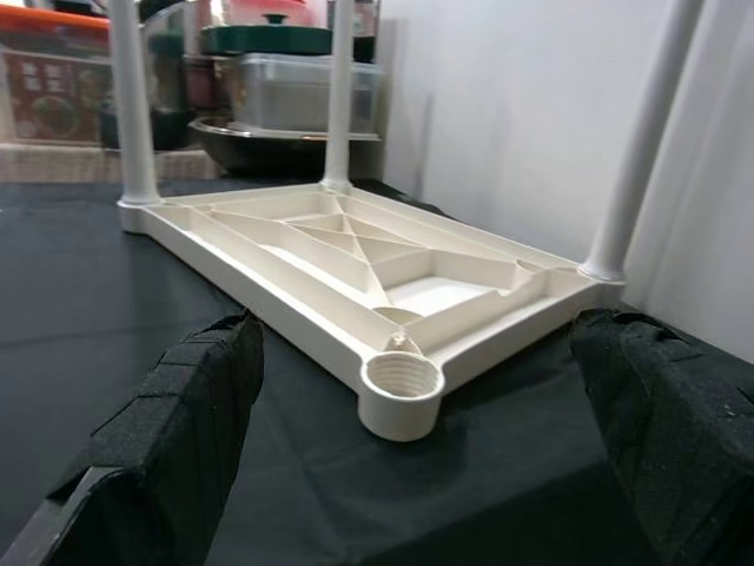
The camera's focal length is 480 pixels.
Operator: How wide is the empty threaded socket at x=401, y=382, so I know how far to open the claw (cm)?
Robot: approximately 5.1 centimeters
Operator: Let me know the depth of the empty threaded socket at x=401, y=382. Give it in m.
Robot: approximately 0.305 meters
